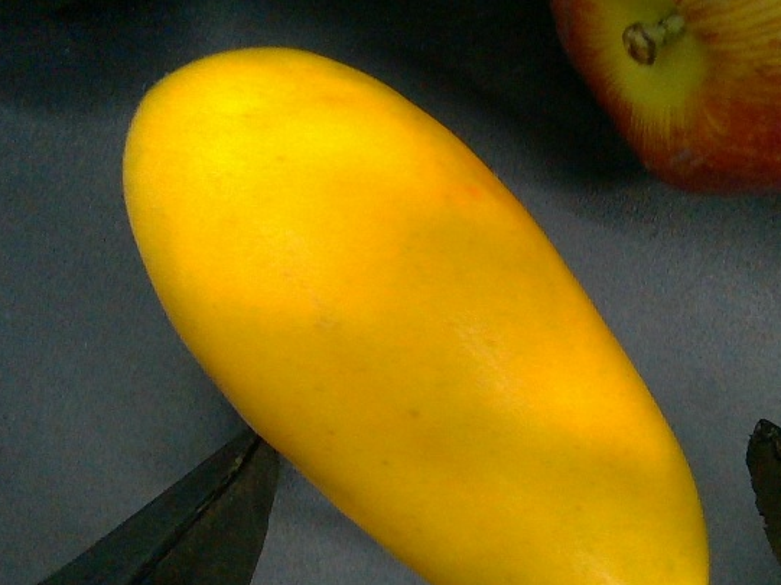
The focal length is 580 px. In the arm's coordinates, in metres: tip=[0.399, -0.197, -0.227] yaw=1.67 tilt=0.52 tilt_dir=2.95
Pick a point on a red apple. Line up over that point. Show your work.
Red apple: at (742, 67)
Where the gripper would land: (499, 434)
Error right in the image ≈ 0.026 m
Error up in the image ≈ 0.056 m
Image right, in the arm's axes = (cos(yaw), sin(yaw)) = (cos(1.67), sin(1.67)) = (-0.099, 0.995)
Image up, in the arm's axes = (-sin(yaw), cos(yaw)) = (-0.995, -0.099)
Move = error right × image right + error up × image up = 0.026 × (-0.099, 0.995) + 0.056 × (-0.995, -0.099) = (-0.058, 0.020) m
New position = tip + move = (0.399, -0.197) + (-0.058, 0.020) = (0.341, -0.177) m
Length of the move = √((-0.058)² + 0.020²) = 0.061 m
Lined up to begin with (within 0.02 m)? 0.061 ≥ 0.02, so no
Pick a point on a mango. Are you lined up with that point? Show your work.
Mango: at (410, 344)
Where the gripper would land: (499, 434)
Error right in the image ≈ -0.018 m
Error up in the image ≈ 0.018 m
Image right, in the arm's axes = (cos(yaw), sin(yaw)) = (cos(1.67), sin(1.67)) = (-0.099, 0.995)
Image up, in the arm's axes = (-sin(yaw), cos(yaw)) = (-0.995, -0.099)
Move = error right × image right + error up × image up = -0.018 × (-0.099, 0.995) + 0.018 × (-0.995, -0.099) = (-0.016, -0.020) m
New position = tip + move = (0.399, -0.197) + (-0.016, -0.020) = (0.383, -0.217) m
Length of the move = √((-0.016)² + (-0.020)²) = 0.026 m
Lined up (within 0.02 m)? 0.026 ≥ 0.02, so no
